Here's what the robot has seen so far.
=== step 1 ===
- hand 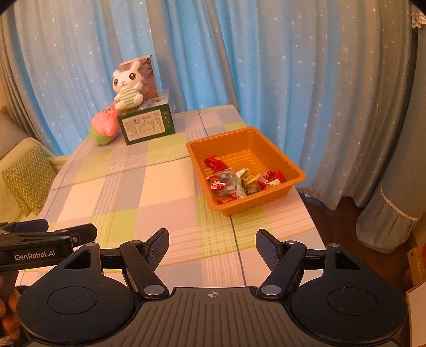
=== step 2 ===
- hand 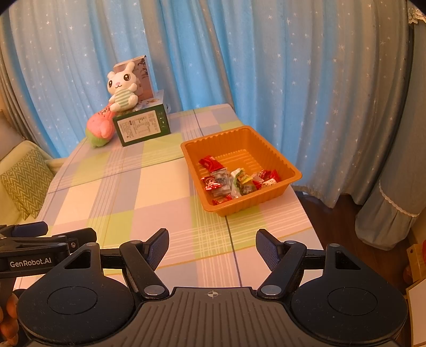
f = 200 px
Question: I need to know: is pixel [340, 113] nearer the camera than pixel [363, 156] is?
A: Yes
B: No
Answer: A

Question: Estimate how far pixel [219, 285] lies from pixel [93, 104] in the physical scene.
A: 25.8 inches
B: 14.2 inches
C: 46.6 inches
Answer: C

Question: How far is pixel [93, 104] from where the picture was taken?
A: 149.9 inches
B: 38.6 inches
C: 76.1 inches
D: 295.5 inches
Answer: B

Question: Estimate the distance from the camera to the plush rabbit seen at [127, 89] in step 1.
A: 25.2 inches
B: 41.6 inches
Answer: A

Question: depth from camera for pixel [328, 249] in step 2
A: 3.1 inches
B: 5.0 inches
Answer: A

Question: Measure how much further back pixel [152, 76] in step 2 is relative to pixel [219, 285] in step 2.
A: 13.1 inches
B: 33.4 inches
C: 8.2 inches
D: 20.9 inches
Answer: D

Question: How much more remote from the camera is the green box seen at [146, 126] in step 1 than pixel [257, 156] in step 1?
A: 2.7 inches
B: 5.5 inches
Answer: B

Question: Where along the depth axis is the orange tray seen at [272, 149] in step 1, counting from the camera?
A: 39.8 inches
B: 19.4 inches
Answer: B

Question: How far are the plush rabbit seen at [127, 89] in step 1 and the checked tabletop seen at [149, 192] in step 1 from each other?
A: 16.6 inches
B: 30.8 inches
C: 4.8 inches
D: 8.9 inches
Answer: A

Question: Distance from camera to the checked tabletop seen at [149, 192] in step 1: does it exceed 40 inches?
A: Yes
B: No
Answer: B

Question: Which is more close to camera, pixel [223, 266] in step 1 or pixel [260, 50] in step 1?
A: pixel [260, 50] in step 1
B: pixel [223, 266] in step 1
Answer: B

